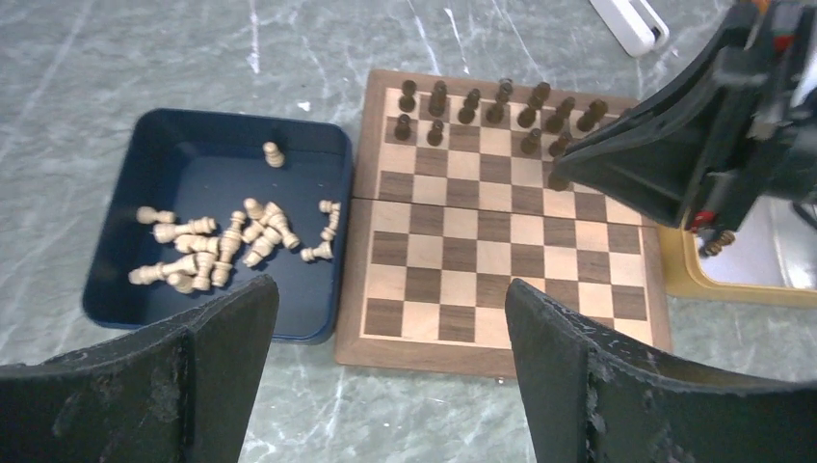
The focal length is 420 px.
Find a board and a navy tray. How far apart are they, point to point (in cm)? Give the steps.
Board: at (461, 226), depth ≈ 37.6 cm
Navy tray: at (194, 166), depth ≈ 39.9 cm
Offset across the image ≈ 26.0 cm
Depth offset = 39.9 − 37.6 = 2.3 cm
Straight-line distance = √(offset across the image² + depth offset²) = √(26.0² + 2.3²) = 26.1 cm
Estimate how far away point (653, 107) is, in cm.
22.4
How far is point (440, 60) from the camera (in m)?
0.461
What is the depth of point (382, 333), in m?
0.343
